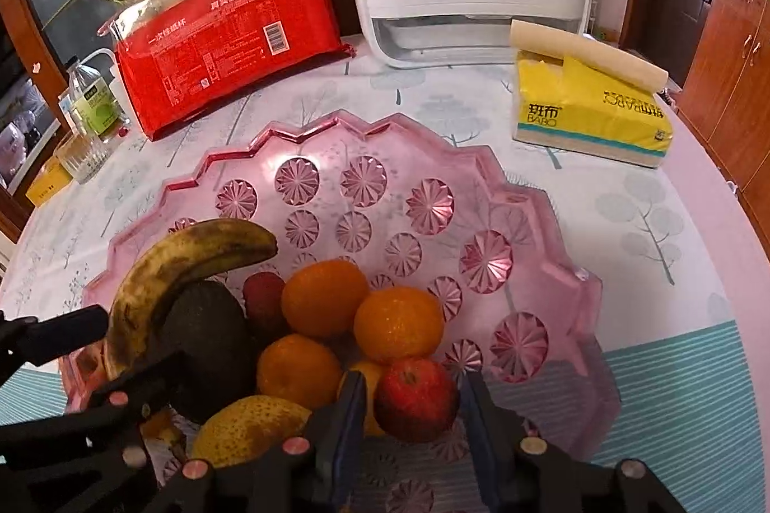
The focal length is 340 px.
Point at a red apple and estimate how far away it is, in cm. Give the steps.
Position in the image: (416, 397)
Opposite edges: (374, 400), (458, 400)
Span in the image = 458 - 374 = 84 px
Real span ≈ 2.8 cm
Depth = focal length · real span / span in the image = 340 · 2.8 / 84 = 11.3 cm
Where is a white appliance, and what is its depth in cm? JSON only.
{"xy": [460, 15], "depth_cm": 26.4}
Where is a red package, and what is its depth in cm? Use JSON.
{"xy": [251, 26], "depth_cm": 27.7}
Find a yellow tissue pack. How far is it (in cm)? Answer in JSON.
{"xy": [572, 106], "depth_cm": 20.8}
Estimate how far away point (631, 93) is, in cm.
20.4
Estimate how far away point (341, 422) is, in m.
0.088
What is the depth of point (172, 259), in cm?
15.4
